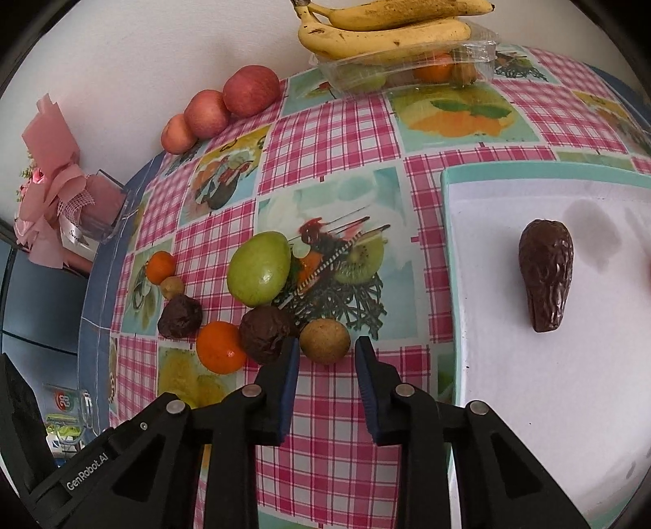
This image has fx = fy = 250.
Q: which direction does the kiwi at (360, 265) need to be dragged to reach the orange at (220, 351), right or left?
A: left
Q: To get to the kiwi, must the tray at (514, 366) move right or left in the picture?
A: left
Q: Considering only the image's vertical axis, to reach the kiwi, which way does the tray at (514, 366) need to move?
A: up
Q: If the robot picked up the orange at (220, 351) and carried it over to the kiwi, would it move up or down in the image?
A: up
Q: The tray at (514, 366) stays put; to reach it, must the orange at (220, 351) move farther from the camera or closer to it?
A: closer
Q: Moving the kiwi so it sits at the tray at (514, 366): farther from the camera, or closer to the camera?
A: closer
